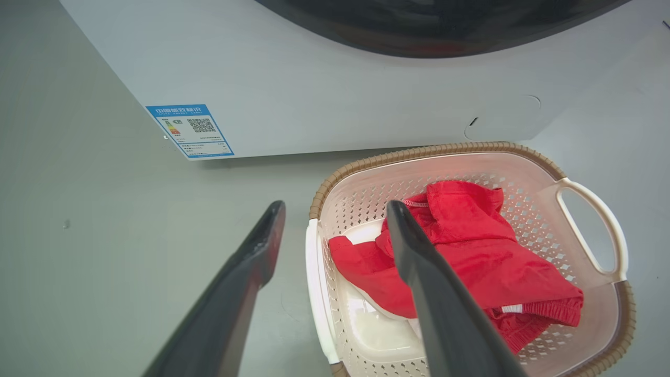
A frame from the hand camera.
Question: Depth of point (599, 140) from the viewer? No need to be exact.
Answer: 55 centimeters.

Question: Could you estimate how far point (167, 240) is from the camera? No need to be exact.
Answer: 38 centimeters.

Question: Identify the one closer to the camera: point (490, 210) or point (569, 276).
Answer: Point (569, 276).

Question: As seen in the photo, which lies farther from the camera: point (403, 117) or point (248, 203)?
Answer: Point (248, 203).

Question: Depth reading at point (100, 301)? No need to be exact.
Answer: 33 centimeters.

